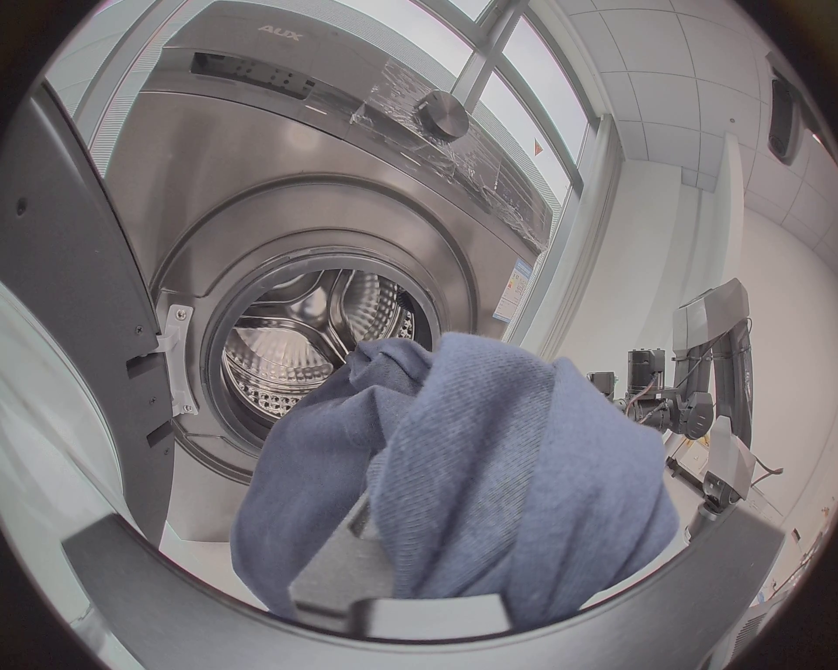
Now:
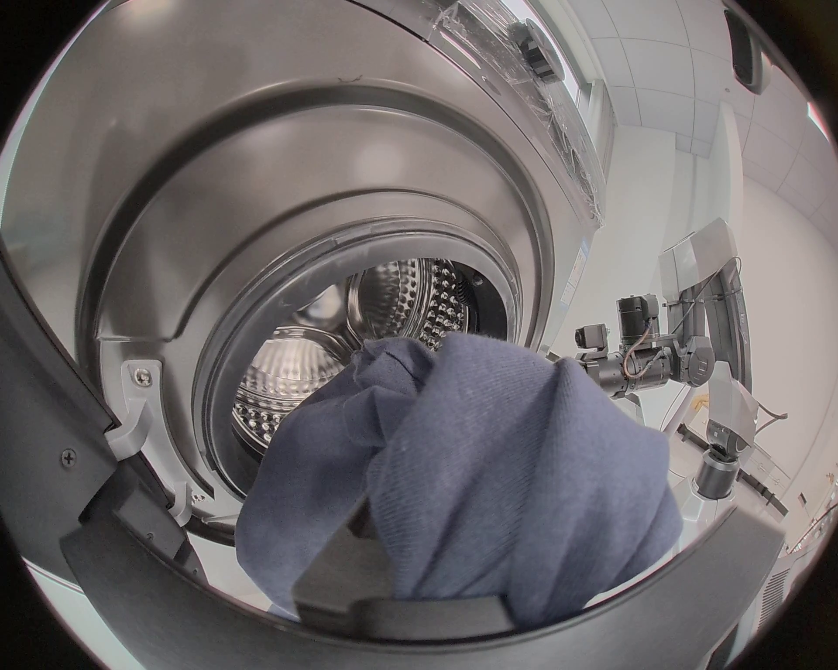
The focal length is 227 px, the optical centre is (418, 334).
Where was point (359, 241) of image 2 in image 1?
[303, 260]
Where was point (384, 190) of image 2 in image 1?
[320, 232]
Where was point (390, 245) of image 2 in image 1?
[322, 262]
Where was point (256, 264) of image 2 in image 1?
[251, 267]
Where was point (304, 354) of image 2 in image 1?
[293, 345]
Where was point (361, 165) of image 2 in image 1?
[306, 219]
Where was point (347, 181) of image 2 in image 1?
[299, 228]
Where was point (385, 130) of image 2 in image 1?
[319, 199]
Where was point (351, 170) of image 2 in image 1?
[301, 222]
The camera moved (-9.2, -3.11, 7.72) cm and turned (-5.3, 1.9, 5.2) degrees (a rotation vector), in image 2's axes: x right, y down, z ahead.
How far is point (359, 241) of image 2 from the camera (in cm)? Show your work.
Match in image 1: (303, 260)
Lens distortion: too large to triangulate
Estimated depth ≈ 10.5 cm
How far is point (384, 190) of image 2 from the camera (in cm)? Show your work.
Match in image 1: (320, 232)
Lens distortion: too large to triangulate
Estimated depth ≈ 10.5 cm
